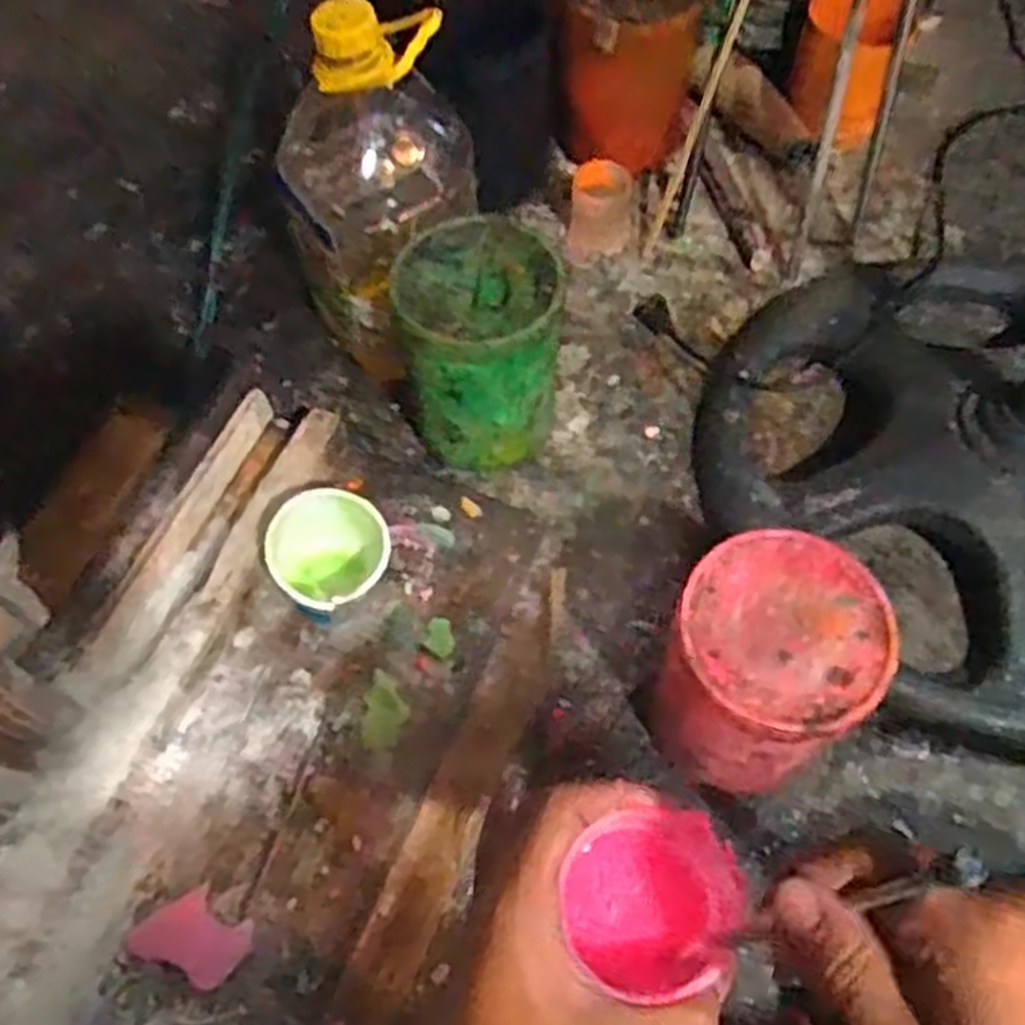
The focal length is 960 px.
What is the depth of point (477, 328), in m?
0.775
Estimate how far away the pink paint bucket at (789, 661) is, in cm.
67.3
